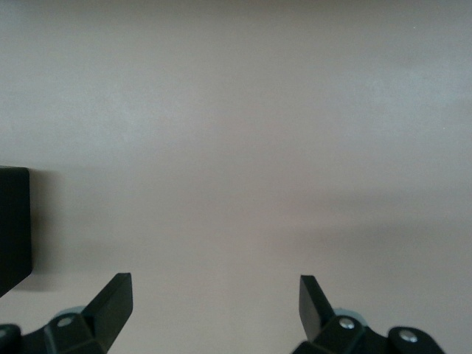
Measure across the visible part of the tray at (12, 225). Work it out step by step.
True size ≈ 22.3 cm
Opposite edges: (16, 167), (16, 285)
Size in pixels = 285 - 167 = 118 px
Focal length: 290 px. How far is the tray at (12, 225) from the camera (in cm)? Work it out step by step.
Distance = focal length * true size / size in pixels = 290 * 22.3 / 118 = 54.8 cm
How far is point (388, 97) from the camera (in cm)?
53.2
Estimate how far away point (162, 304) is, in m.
0.58
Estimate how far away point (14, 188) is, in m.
0.51
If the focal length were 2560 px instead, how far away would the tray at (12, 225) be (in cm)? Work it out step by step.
Distance = focal length * true size / size in pixels = 2560 * 22.3 / 118 = 483.8 cm
